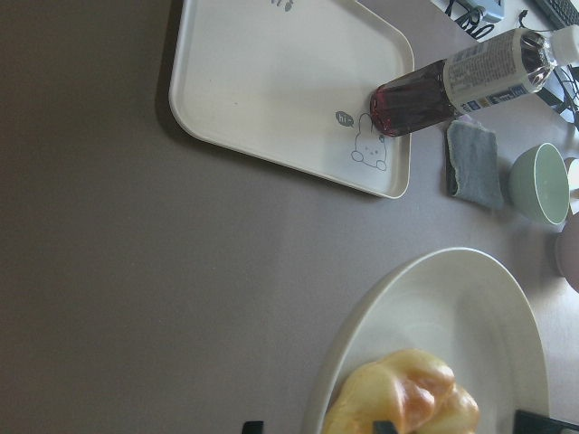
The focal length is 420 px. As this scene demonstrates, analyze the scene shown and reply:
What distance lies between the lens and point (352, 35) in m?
0.497

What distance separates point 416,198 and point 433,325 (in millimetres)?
328

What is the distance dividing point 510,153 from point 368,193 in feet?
1.208

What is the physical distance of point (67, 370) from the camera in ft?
0.944

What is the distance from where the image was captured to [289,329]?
0.404 metres

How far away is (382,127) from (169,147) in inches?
10.39

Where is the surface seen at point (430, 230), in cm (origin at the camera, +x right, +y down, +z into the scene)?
(18.5, 1.4, 55.7)

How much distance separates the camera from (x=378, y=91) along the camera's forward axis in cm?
49.6

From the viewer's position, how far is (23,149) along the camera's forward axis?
0.285 m

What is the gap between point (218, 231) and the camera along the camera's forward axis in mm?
368

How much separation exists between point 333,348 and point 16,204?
0.235 m

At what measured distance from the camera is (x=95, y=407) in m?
0.296

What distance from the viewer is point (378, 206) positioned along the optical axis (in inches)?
19.65

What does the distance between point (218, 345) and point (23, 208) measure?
182 millimetres

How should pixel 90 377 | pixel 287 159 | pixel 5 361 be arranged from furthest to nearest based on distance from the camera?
pixel 287 159 > pixel 90 377 > pixel 5 361

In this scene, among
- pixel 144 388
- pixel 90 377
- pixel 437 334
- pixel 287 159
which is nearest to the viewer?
pixel 437 334

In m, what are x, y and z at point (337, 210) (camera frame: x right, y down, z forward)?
(0.052, -0.010, 0.458)

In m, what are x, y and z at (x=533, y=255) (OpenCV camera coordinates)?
(0.423, 0.063, 0.730)

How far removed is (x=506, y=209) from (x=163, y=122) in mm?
573

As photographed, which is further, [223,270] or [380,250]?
[380,250]

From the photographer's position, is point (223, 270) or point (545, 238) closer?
point (223, 270)

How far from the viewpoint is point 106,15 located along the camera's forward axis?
0.327m
